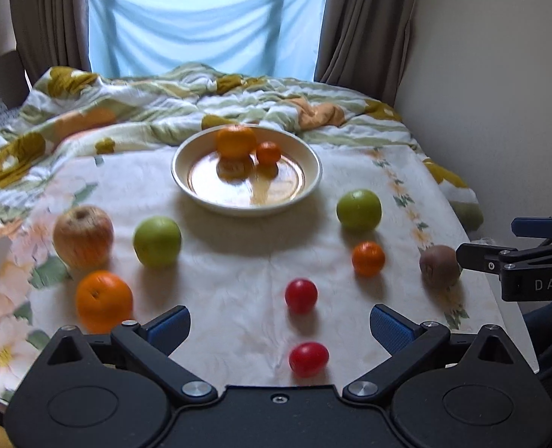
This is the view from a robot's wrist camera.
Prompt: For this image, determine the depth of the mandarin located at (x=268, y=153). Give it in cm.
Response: 38.0 centimetres.

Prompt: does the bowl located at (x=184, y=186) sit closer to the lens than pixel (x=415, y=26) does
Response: Yes.

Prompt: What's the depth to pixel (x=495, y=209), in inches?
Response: 27.8 inches.

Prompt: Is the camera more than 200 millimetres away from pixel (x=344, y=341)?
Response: Yes.

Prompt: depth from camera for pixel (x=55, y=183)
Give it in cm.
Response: 34.1 centimetres.

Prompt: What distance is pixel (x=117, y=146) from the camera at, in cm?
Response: 68.9 centimetres.

